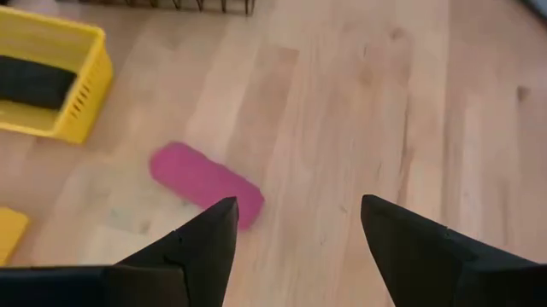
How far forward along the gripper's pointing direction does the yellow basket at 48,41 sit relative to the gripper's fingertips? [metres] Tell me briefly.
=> 0.195m or so.
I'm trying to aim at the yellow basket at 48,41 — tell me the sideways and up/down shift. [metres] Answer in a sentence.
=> 0.235m left and 0.070m up should do it.
